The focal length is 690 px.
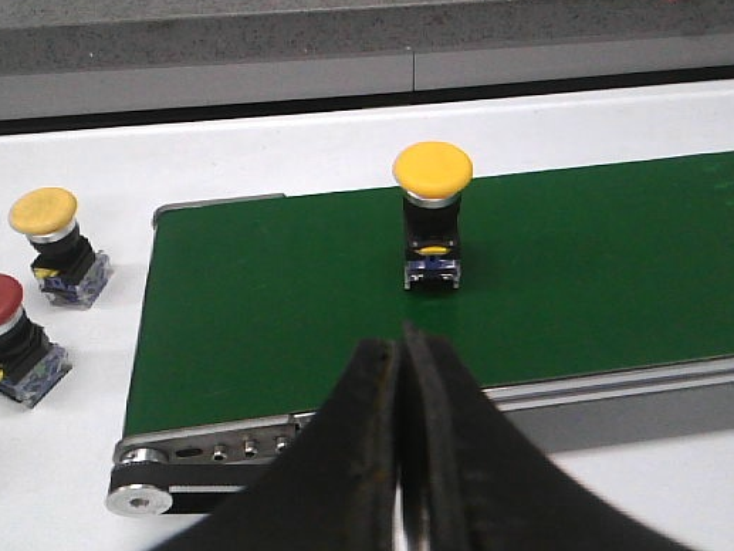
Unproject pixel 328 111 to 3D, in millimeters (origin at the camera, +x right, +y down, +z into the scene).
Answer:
(-34, -146, 614)

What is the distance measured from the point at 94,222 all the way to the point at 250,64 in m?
0.176

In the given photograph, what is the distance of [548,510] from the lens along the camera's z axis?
69 millimetres

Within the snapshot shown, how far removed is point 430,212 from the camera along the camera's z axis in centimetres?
33.3

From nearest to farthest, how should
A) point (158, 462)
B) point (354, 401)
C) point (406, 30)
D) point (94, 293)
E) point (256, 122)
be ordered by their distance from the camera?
point (354, 401), point (158, 462), point (94, 293), point (406, 30), point (256, 122)

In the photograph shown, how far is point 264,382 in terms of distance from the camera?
34.1 cm

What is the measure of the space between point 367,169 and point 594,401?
10.70 inches

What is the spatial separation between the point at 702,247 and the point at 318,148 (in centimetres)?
30.7

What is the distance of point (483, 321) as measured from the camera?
1.174ft

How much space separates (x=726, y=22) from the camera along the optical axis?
564mm

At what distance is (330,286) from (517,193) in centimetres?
13.1

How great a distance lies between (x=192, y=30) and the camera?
1.771 ft

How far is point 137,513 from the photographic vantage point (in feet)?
1.056

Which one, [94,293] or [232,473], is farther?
[94,293]

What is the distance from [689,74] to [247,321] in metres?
0.475

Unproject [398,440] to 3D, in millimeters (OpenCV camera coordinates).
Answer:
(5, 26, 113)

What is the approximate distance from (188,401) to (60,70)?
35.7cm

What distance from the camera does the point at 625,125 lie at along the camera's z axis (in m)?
0.572

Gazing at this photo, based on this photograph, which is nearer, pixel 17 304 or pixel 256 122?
pixel 17 304

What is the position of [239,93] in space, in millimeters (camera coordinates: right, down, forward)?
(-109, -156, 592)

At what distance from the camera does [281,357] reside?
0.350 metres

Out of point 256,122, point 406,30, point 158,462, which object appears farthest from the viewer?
point 256,122

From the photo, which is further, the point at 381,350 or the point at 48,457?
the point at 48,457
